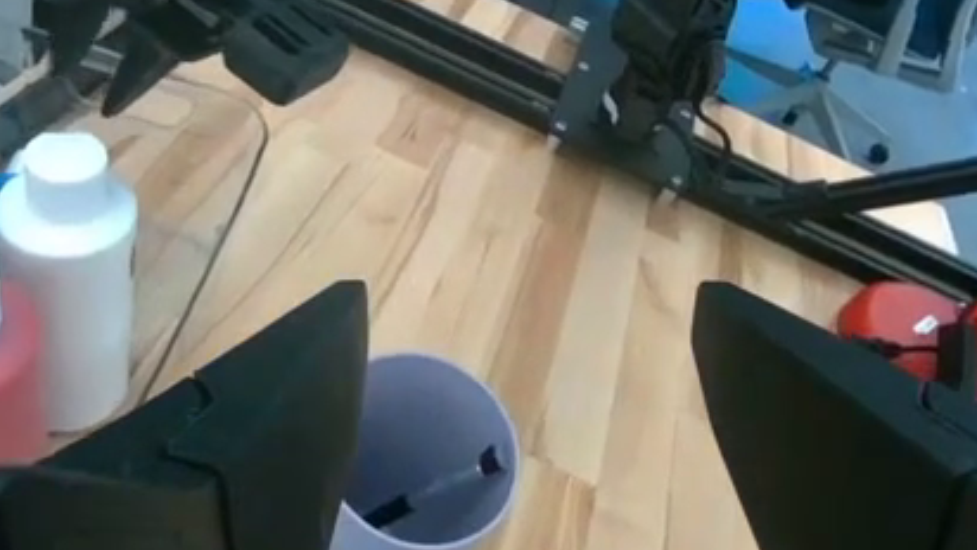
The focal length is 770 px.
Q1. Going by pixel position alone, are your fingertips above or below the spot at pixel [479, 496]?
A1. above

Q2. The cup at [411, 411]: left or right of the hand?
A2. left

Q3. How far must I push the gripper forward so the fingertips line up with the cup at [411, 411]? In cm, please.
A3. 16.7 centimetres

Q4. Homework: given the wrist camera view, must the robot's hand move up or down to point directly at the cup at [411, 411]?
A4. down

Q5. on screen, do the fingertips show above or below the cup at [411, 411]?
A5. above

